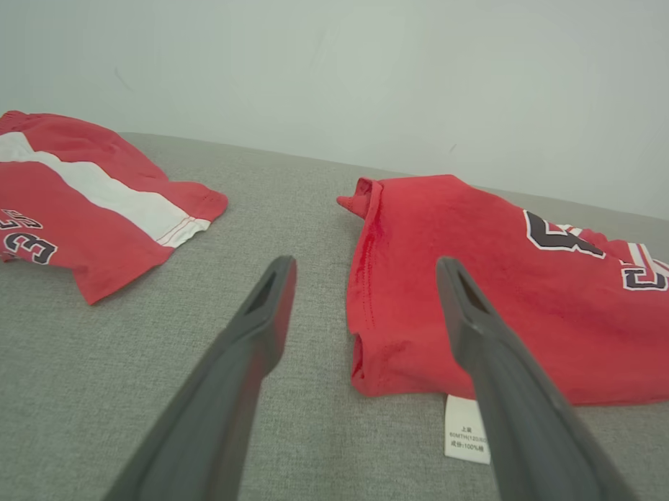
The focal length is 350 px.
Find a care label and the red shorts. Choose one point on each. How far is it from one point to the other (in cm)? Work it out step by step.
Care label: at (467, 429), depth ≈ 19.2 cm
Red shorts: at (58, 205), depth ≈ 23.2 cm
Difference across the image ≈ 29.9 cm
Depth difference = 23.2 − 19.2 = 4.0 cm
Total distance = √(difference across the image² + depth difference²) = √(29.9² + 4.0²) = 30.2 cm
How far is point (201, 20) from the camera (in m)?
0.521
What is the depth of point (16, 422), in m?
0.156
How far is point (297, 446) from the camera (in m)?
0.172
